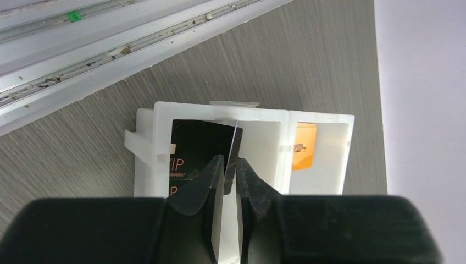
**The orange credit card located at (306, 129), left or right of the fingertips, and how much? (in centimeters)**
9.5 to the right

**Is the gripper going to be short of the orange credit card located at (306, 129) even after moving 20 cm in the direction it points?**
nope

